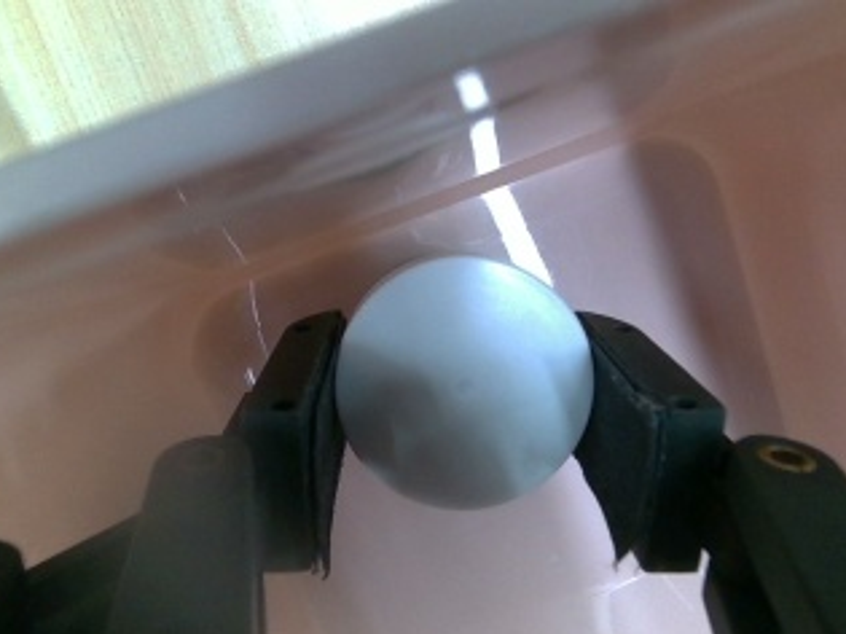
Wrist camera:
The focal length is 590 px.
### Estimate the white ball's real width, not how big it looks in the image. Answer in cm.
About 3.8 cm.

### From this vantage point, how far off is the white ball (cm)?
About 8.4 cm.

